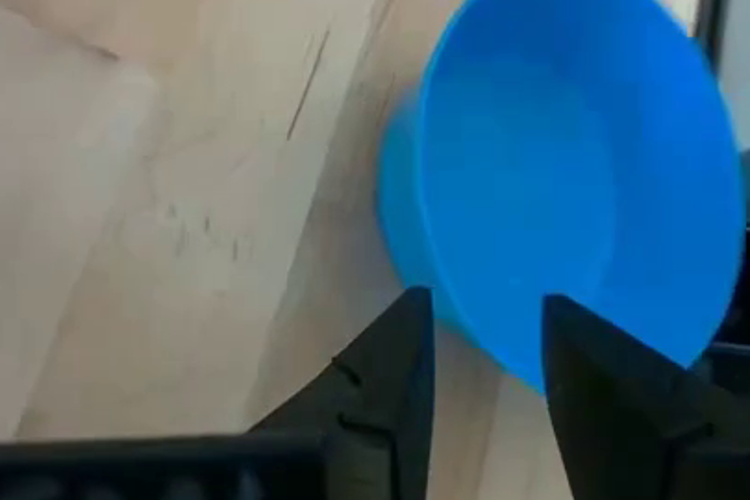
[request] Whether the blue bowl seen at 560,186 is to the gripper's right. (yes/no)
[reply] yes
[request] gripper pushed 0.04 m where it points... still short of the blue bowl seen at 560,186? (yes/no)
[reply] yes
